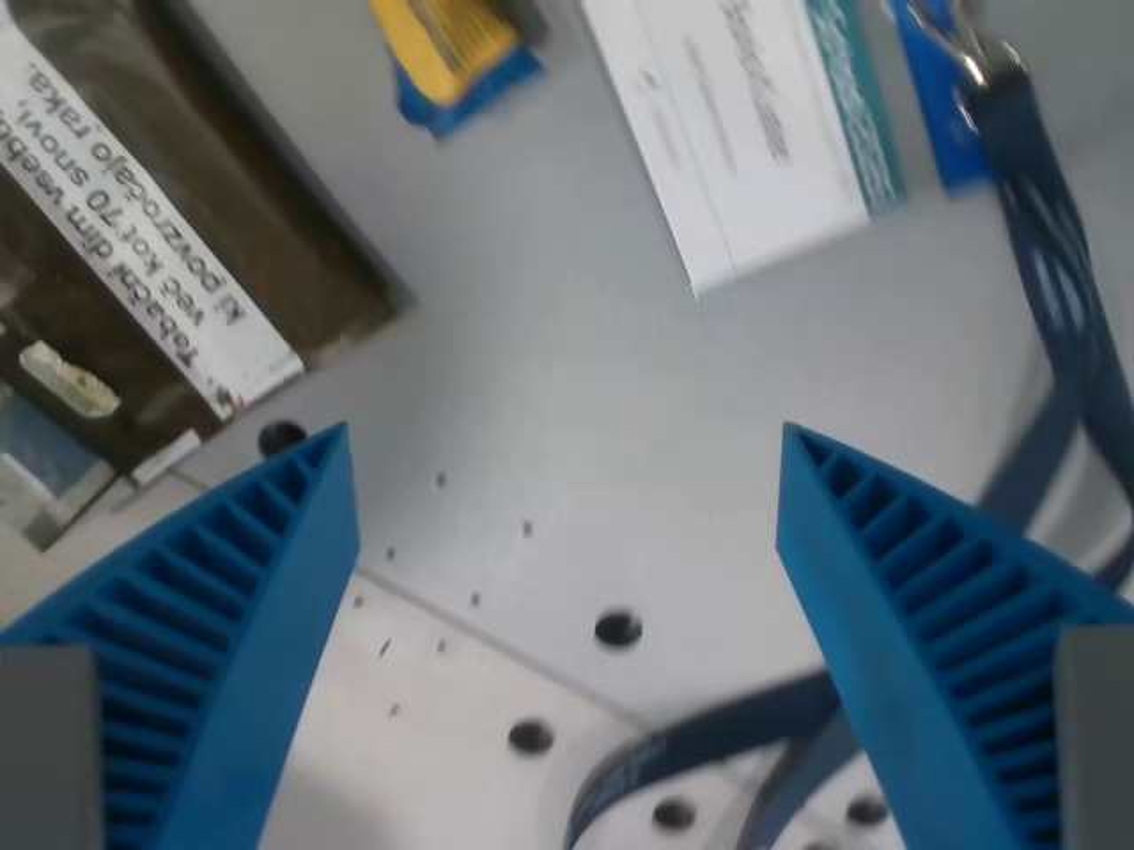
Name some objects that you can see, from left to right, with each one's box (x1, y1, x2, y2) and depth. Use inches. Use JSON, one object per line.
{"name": "brown tobacco pouch", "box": [0, 0, 392, 473], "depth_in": 13.4}
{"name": "yellow and blue object", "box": [370, 0, 542, 138], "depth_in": 11.4}
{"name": "dark blue lanyard", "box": [565, 69, 1134, 850], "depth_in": 13.2}
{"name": "blue plastic tag", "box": [893, 0, 989, 191], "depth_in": 12.9}

